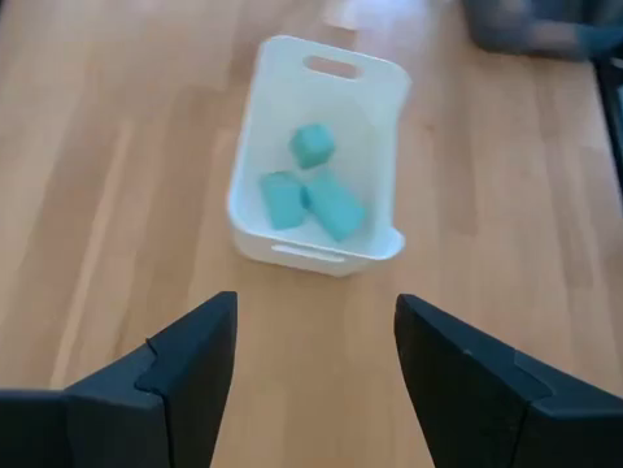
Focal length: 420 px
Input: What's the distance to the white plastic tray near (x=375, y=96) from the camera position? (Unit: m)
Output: 0.438 metres
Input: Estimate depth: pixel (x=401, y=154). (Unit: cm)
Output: 47.9 centimetres
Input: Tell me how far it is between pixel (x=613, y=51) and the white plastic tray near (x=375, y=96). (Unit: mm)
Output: 409 millimetres
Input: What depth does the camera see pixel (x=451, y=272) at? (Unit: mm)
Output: 438 millimetres
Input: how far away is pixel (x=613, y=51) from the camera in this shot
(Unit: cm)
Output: 61.7 centimetres
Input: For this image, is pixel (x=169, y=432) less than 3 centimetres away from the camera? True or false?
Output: false
